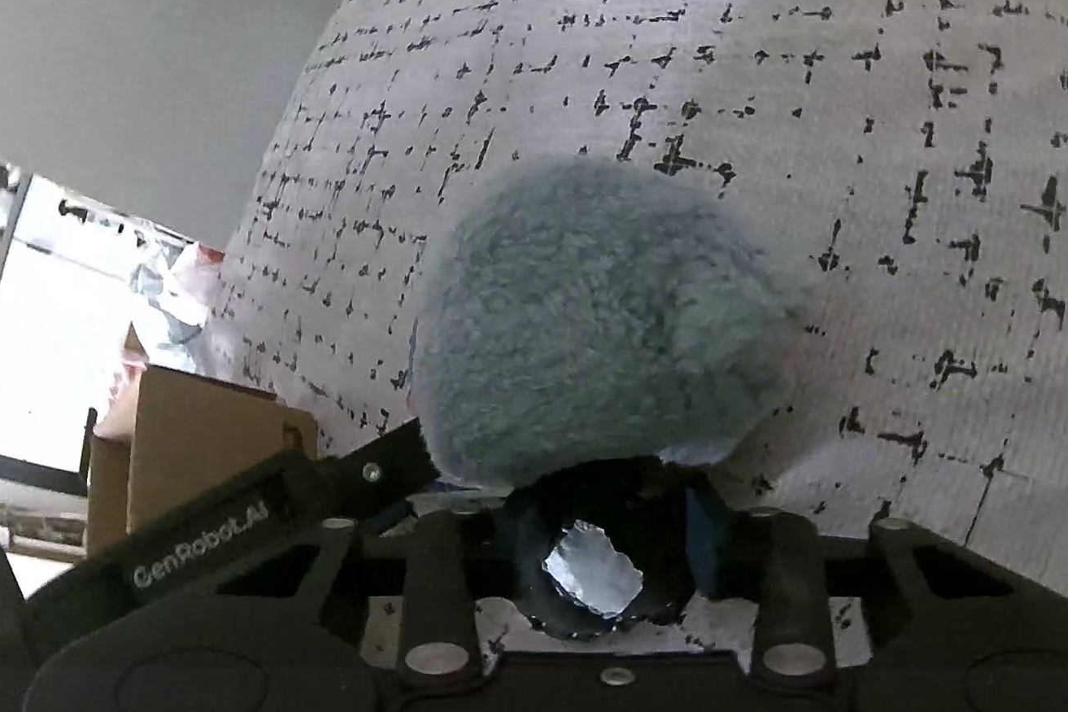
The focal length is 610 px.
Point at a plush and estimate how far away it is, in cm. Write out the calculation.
Position in the image: (601, 323)
Edge pixels: (584, 156), (625, 458)
Apparent size = √((625 − 584)² + (458 − 156)²) = 305 px
Actual size ≈ 5.4 cm
Depth = focal length × actual size / apparent size = 610 × 5.4 / 305 = 10.8 cm
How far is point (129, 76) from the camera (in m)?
0.816
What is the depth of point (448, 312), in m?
0.104
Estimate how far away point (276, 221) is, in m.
0.341
